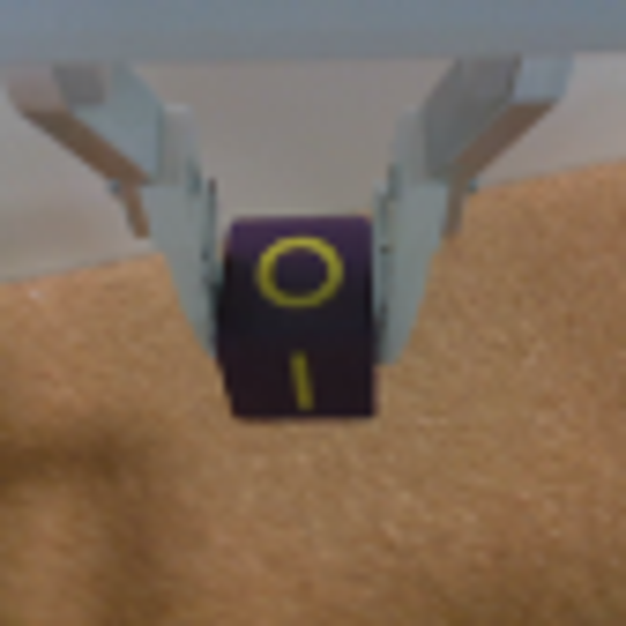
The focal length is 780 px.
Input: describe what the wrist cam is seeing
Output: A two-fingered gripper has a dark purple block with yellow markings between its fingers, over a brown speckled surface with a pale grey area behind it.
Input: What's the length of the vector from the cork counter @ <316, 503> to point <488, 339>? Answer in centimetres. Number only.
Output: 14.3
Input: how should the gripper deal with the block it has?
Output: Keep a steady, moderate squeeze on its two opposite sides and lower it level before opening the fingers.
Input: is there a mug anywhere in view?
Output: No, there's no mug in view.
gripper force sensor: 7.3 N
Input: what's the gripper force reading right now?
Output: 7.3 N
